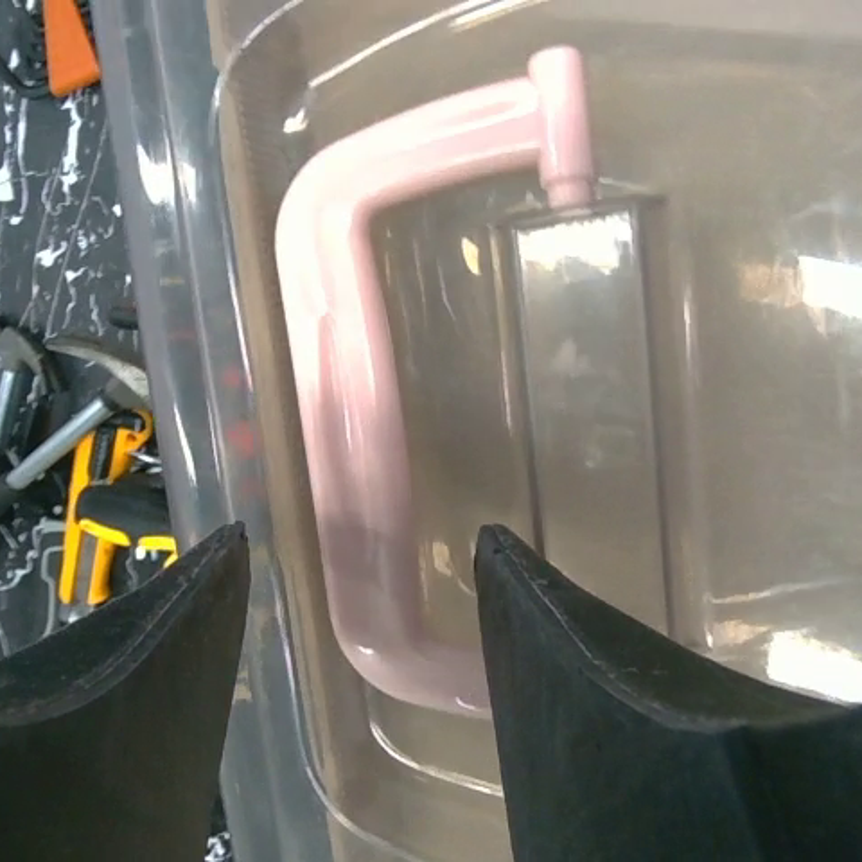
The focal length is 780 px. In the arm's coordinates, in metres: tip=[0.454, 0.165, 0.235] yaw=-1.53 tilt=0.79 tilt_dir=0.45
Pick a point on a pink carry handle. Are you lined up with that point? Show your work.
Pink carry handle: pixel (345, 415)
Spot straight below the gripper: (359, 538)
Error right in the image ~ 0.003 m
Error up in the image ~ 0.025 m
Image right, in the arm's axes = (cos(yaw), sin(yaw)) = (cos(-1.53), sin(-1.53)) = (0.041, -0.999)
Image up, in the arm's axes = (-sin(yaw), cos(yaw)) = (0.999, 0.041)
Move = error right * image right + error up * image up = 0.003 * (0.041, -0.999) + 0.025 * (0.999, 0.041) = (0.025, -0.002) m
New position = tip + move = (0.454, 0.165) + (0.025, -0.002) = (0.479, 0.163) m
Length of the move = sqrt(0.025**2 + (-0.002)**2) = 0.025 m
Lined up (within 0.02 m)? 0.025 >= 0.02, so no
